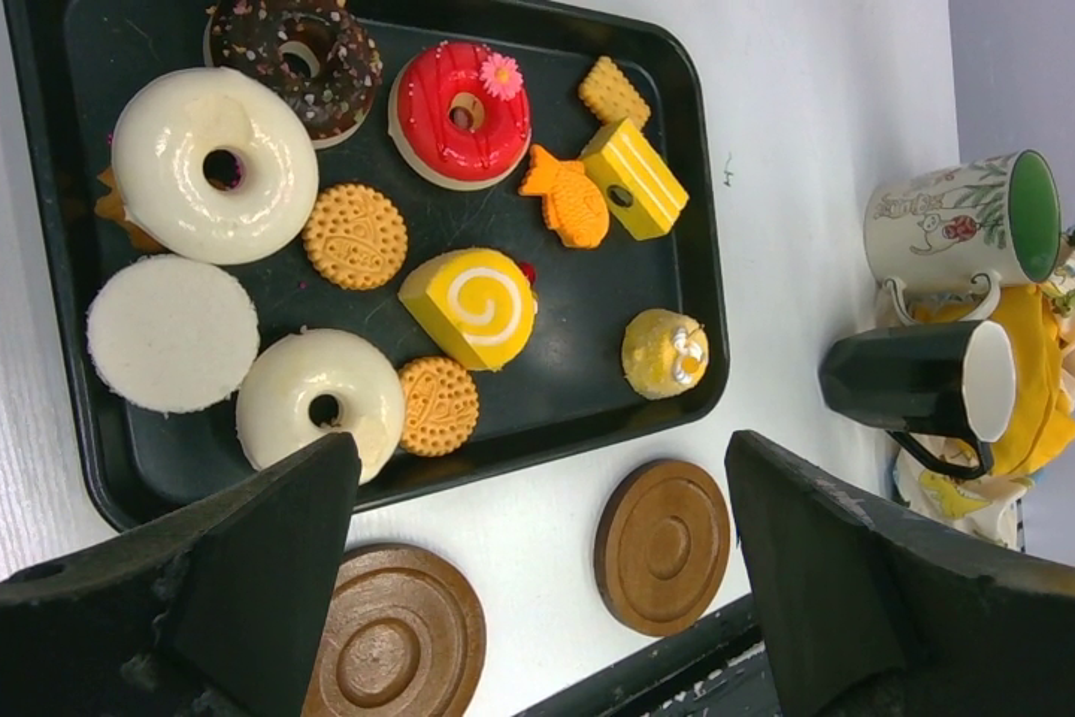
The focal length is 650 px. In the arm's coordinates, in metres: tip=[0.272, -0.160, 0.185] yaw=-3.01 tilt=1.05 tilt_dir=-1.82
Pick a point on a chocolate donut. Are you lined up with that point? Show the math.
Chocolate donut: at (294, 44)
Going straight down, the gripper lands at: (330, 418)
Gap right in the picture ≈ -0.024 m
Gap up in the picture ≈ 0.160 m
Picture right, in the arm's axes = (cos(yaw), sin(yaw)) = (cos(-3.01), sin(-3.01)) = (-0.991, -0.131)
Picture up, in the arm's axes = (-sin(yaw), cos(yaw)) = (0.131, -0.991)
Move = gap right × picture right + gap up × picture up = -0.024 × (-0.991, -0.131) + 0.160 × (0.131, -0.991) = (0.045, -0.155) m
Target = tip + move = (0.272, -0.160) + (0.045, -0.155) = (0.317, -0.315) m
Distance to move = √(0.045² + (-0.155)²) = 0.161 m
Lined up (within 0.02 m)? 0.161 ≥ 0.02, so no
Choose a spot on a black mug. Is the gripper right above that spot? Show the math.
Black mug: at (914, 380)
Going straight down, the gripper lands at: (330, 418)
Gap right in the picture ≈ 0.375 m
Gap up in the picture ≈ 0.020 m
Picture right, in the arm's axes = (cos(yaw), sin(yaw)) = (cos(-3.01), sin(-3.01)) = (-0.991, -0.131)
Picture up, in the arm's axes = (-sin(yaw), cos(yaw)) = (0.131, -0.991)
Move = gap right × picture right + gap up × picture up = 0.375 × (-0.991, -0.131) + 0.020 × (0.131, -0.991) = (-0.369, -0.069) m
Target = tip + move = (0.272, -0.160) + (-0.369, -0.069) = (-0.097, -0.229) m
Distance to move = √((-0.369)² + (-0.069)²) = 0.375 m
Lined up (within 0.02 m)? 0.375 ≥ 0.02, so no
